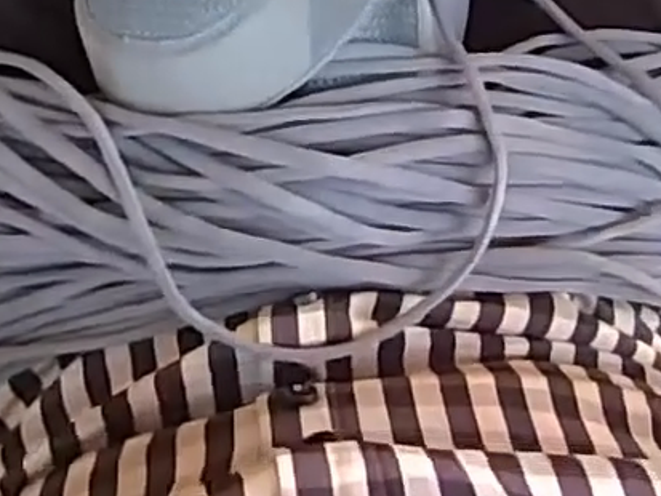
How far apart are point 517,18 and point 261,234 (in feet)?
0.487

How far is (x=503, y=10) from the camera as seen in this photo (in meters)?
0.386

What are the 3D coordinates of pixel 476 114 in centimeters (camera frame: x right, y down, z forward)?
(4.8, -4.4, 31.7)

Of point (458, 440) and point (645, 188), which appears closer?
point (458, 440)

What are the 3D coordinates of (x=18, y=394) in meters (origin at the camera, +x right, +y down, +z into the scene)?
(-0.108, 0.051, 0.357)

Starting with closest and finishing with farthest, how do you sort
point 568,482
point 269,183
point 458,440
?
point 568,482 → point 458,440 → point 269,183

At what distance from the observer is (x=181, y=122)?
0.317m

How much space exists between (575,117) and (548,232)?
1.74 inches

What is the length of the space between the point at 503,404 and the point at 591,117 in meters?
0.113

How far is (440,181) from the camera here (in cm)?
31.7

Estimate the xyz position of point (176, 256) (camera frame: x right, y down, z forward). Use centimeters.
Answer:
(-4.9, 0.3, 32.5)

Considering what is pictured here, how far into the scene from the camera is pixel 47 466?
317mm

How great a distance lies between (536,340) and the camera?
33.0cm

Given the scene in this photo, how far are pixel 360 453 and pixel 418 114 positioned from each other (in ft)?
0.404

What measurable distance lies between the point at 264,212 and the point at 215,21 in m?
0.062

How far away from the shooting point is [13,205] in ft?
1.086

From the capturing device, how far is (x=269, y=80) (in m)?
0.321

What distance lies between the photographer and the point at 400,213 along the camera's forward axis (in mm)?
321

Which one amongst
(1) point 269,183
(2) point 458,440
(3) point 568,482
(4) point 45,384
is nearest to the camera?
(3) point 568,482

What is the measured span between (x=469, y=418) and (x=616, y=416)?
0.050m

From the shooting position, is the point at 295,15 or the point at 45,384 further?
the point at 45,384

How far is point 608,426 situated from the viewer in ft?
0.965
